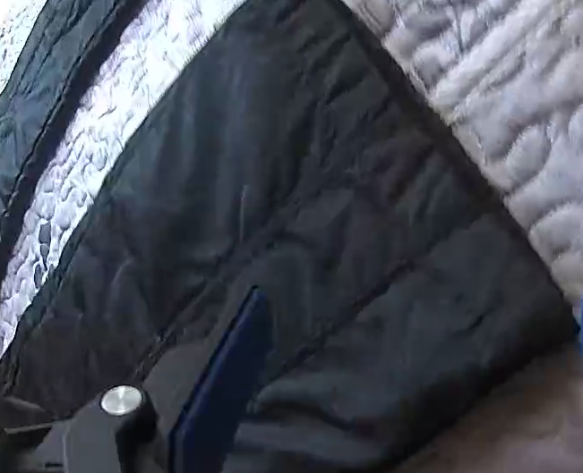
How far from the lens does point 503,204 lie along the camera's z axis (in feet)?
0.592

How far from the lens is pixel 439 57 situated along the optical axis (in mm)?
205

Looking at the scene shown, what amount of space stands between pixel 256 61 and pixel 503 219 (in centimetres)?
13.5

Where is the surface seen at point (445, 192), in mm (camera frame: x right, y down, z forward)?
(53, -15, 182)

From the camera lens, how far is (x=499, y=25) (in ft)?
0.627

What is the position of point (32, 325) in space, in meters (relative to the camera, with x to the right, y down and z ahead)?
(-0.189, 0.068, 0.363)

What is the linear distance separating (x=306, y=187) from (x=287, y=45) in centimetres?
6.7

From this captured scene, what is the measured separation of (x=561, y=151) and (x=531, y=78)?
3.1 cm

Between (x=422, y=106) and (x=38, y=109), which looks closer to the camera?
(x=422, y=106)

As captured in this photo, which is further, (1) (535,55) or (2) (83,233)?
(2) (83,233)

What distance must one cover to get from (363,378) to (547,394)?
0.065 m

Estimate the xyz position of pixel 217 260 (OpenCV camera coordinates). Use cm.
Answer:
(-3.4, 1.1, 24.8)

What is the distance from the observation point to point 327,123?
21.5cm

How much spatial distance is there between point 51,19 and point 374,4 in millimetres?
377

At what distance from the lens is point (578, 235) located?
0.534ft

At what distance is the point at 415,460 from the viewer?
190mm

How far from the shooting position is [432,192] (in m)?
0.185

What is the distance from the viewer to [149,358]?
0.905ft

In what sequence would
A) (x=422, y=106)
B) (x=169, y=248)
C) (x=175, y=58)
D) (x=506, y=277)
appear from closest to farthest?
(x=506, y=277) → (x=422, y=106) → (x=169, y=248) → (x=175, y=58)

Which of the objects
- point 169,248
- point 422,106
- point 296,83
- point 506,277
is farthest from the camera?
point 169,248

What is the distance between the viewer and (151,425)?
85mm

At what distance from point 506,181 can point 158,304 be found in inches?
6.97

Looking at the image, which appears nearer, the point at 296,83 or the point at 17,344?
the point at 296,83
